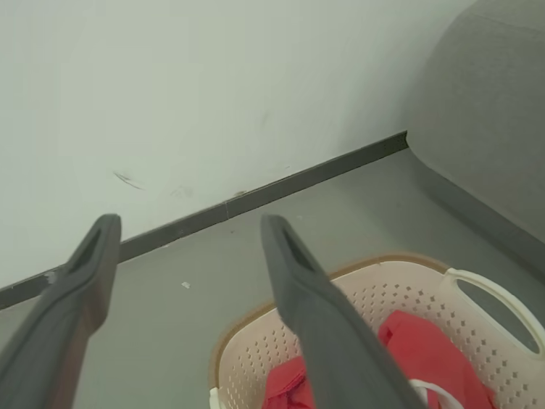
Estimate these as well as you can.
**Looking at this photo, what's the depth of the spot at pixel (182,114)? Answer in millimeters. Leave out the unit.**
511

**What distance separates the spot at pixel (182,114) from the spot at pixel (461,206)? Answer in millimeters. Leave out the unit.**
438

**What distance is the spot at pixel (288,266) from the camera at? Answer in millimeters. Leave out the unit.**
85

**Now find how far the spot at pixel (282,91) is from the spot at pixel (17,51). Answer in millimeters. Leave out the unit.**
381

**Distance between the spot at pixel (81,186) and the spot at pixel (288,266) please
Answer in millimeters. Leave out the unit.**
514

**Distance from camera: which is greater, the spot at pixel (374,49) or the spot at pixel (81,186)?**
spot at pixel (374,49)

